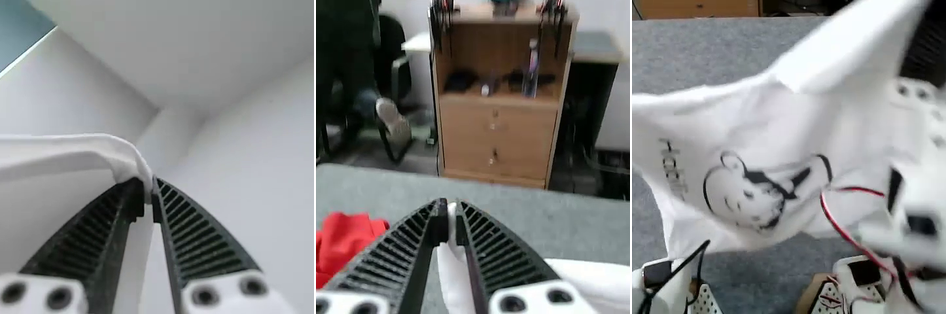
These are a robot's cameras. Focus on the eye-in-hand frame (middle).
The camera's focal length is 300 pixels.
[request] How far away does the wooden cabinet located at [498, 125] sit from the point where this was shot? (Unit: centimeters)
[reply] 133 centimetres.
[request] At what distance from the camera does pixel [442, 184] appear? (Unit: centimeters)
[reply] 63 centimetres.
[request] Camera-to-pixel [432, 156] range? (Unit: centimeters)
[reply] 178 centimetres.
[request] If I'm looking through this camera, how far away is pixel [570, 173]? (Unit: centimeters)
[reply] 165 centimetres.
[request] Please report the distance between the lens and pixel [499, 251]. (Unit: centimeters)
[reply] 9 centimetres.
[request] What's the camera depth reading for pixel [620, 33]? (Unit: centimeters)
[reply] 142 centimetres.
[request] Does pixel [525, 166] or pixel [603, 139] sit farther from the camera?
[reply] Pixel [603, 139].
